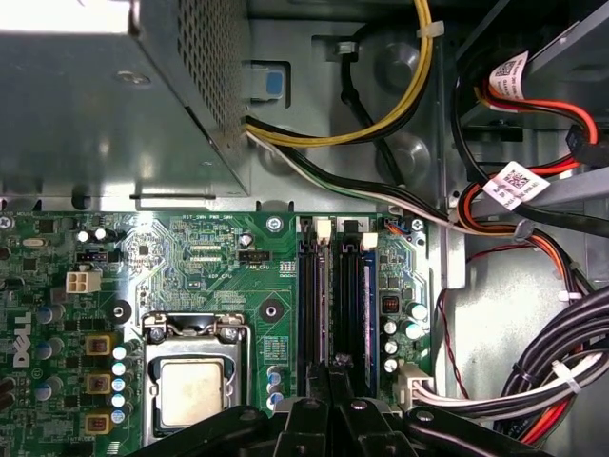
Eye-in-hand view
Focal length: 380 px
sensor-to-point at [470, 161] distance: 13.5 centimetres.
sensor-to-point at [291, 57] distance: 20.7 centimetres.
sensor-to-point at [453, 311] distance: 20.7 centimetres.
sensor-to-point at [59, 124] distance: 8.5 centimetres.
sensor-to-point at [143, 99] distance: 7.1 centimetres.
